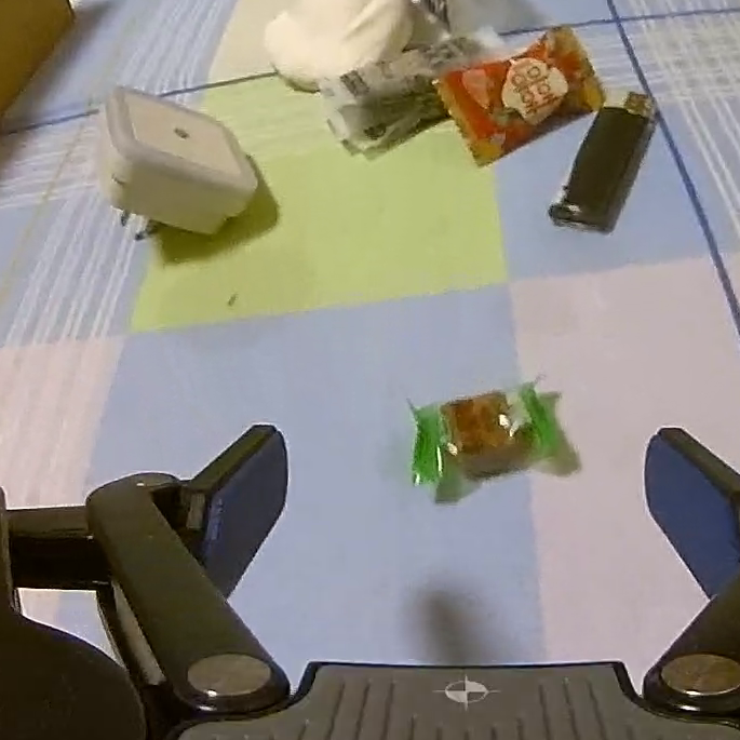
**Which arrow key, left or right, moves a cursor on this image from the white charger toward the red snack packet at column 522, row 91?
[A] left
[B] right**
[B]

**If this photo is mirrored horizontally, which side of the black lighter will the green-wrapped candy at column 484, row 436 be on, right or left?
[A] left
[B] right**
[B]

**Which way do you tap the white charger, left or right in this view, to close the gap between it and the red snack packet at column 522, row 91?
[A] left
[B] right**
[B]

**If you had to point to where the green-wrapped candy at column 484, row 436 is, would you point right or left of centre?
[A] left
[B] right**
[B]

